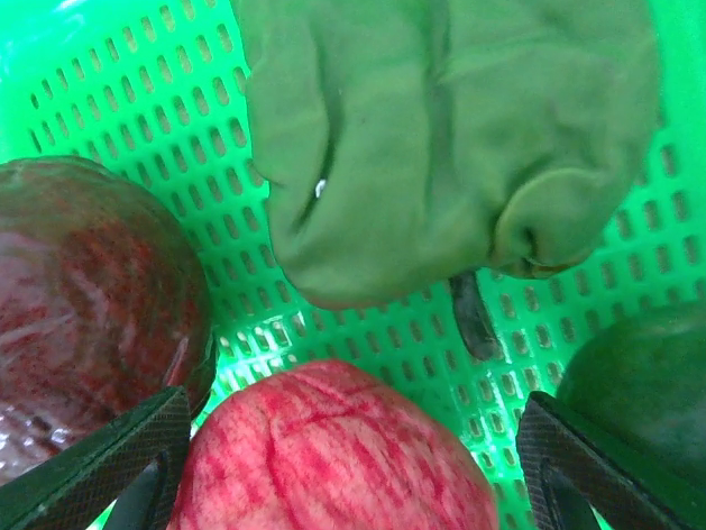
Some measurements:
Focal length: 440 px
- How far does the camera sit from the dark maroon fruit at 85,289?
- 9.0 cm
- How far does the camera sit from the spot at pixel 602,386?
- 8.5 cm
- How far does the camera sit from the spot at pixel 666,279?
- 11.3 cm
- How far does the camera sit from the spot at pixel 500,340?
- 12.6 cm
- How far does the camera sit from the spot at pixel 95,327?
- 9.0 cm
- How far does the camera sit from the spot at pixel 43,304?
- 8.6 cm
